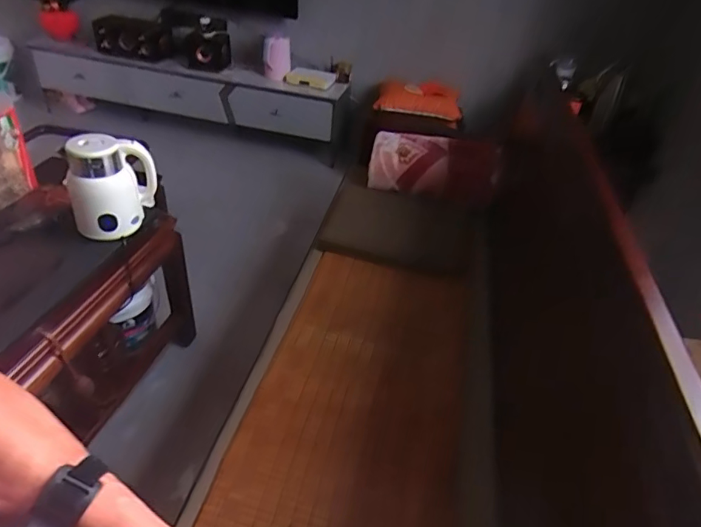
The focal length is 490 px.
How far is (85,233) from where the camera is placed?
1.206m

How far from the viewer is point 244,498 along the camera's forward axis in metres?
0.961

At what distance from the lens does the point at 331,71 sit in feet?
8.663

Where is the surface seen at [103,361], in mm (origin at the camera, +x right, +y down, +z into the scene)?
(-683, 270, 1354)

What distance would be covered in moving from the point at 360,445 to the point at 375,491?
10.9 cm

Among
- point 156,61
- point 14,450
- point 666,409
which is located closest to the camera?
point 14,450

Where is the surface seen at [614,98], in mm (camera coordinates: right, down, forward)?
(1286, -803, 2352)

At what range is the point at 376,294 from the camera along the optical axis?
1.653 m

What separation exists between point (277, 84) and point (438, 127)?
35.14 inches

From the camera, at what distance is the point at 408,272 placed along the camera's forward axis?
64.16 inches

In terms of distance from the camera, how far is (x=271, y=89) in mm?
2652

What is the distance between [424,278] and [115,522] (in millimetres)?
1349

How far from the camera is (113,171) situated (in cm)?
114.9

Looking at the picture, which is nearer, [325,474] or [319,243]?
[325,474]

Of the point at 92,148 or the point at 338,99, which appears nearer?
the point at 92,148

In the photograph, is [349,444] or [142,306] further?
[142,306]

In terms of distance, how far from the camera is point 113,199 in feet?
3.823

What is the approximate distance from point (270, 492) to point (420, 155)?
1.396 metres

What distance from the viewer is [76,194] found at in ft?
3.871

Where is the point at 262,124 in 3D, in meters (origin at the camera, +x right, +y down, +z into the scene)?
(-0.509, -0.805, 2.821)

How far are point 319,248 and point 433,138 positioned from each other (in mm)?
722

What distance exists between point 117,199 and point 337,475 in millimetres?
813

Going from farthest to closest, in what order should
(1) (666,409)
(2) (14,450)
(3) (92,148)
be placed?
1. (3) (92,148)
2. (1) (666,409)
3. (2) (14,450)
